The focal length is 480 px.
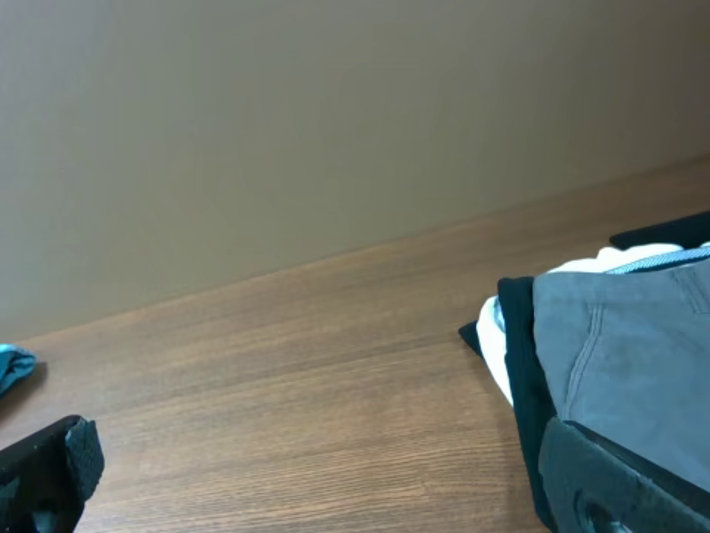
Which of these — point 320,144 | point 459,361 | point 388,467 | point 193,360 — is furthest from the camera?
point 320,144

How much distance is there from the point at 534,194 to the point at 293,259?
1.018 ft

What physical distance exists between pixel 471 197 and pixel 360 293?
191mm

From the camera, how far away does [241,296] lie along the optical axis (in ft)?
1.968

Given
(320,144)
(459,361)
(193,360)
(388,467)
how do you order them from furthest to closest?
(320,144)
(193,360)
(459,361)
(388,467)

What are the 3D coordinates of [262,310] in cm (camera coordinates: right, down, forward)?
(-10.8, 5.1, 55.2)

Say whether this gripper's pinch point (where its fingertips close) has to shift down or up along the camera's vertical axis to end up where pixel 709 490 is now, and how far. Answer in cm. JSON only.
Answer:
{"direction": "down", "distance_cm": 6.5}

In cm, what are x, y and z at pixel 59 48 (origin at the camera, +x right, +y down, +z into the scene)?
(-32.0, -23.7, 49.4)

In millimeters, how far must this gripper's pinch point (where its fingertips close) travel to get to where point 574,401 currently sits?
235

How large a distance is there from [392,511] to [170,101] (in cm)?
46.9

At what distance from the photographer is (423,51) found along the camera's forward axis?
511 millimetres

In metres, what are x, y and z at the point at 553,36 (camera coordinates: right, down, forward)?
(0.205, -0.238, 0.509)

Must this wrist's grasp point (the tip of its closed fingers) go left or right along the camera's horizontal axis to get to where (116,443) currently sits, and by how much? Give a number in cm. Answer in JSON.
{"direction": "left", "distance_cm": 20.5}

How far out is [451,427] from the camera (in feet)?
1.080

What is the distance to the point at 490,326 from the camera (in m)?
0.383

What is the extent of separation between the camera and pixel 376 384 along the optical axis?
388 mm

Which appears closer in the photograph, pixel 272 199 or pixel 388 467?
pixel 388 467

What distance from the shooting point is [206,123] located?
1.770 feet

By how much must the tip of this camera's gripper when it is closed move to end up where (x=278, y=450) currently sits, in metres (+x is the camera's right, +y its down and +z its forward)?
(-0.050, 0.102, 0.257)

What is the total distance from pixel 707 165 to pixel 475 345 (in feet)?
1.238

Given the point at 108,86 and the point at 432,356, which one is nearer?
the point at 432,356

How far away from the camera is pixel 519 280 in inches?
16.24

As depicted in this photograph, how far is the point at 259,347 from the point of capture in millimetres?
486

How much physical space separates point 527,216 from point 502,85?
0.150 metres

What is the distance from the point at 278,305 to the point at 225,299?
0.308ft

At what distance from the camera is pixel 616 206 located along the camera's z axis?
53.1 centimetres

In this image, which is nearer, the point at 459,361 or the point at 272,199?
the point at 459,361
